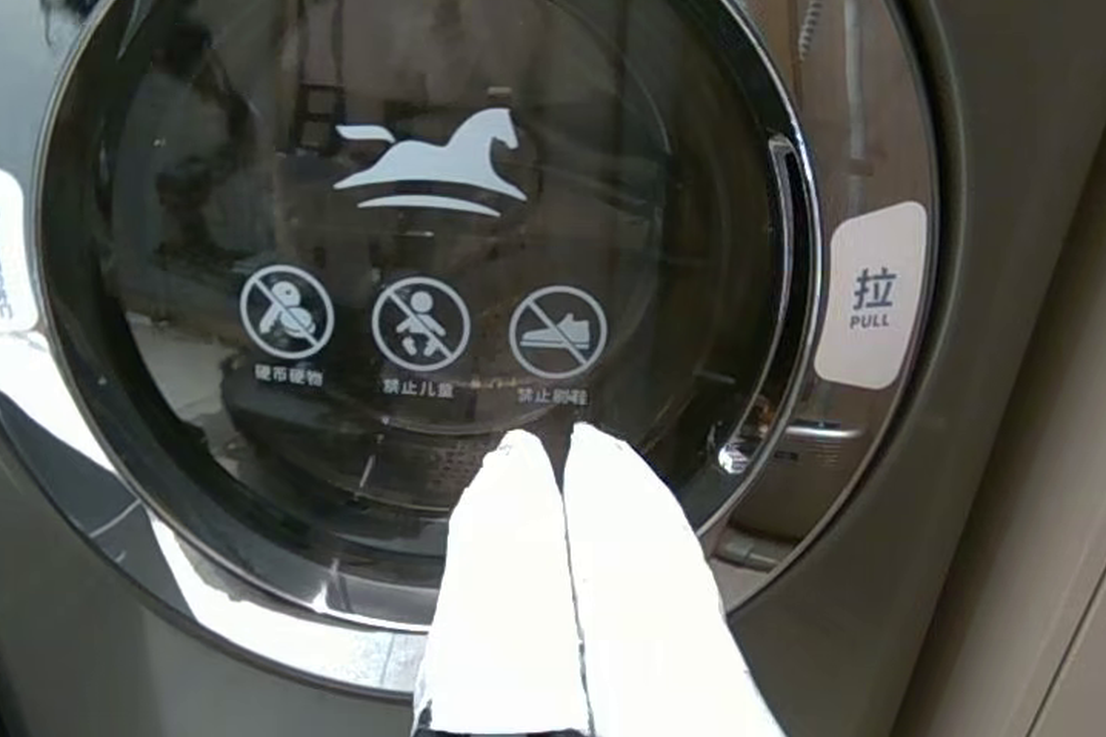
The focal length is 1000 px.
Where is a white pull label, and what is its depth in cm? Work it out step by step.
Position in the image: (879, 245)
Edge pixels: (860, 386), (884, 207)
Span in pixels = √((884 - 860)² + (386 - 207)²) = 181 px
Real span ≈ 9.4 cm
Distance from the camera = focal length × real span / span in pixels = 1000 × 9.4 / 181 = 51.9 cm
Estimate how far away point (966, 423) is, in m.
0.569
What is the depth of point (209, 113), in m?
0.502
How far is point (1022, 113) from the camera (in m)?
0.473
